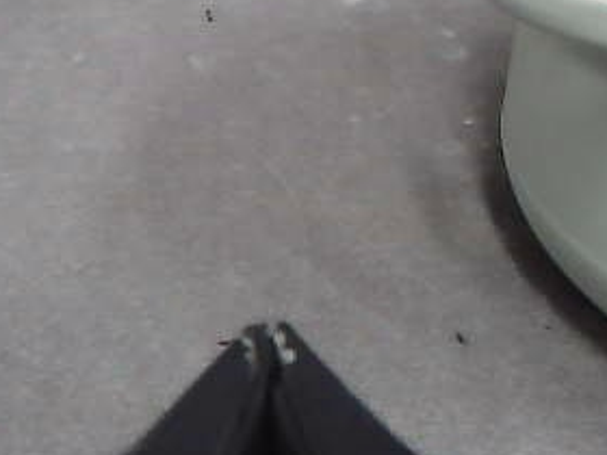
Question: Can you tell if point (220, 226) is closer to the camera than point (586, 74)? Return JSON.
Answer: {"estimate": false}

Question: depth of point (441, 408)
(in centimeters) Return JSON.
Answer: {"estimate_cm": 28.7}

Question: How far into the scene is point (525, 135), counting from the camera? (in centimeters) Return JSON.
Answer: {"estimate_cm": 31.5}

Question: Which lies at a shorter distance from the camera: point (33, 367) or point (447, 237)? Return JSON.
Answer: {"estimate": "point (33, 367)"}

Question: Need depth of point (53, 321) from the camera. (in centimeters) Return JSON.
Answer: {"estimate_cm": 31.5}

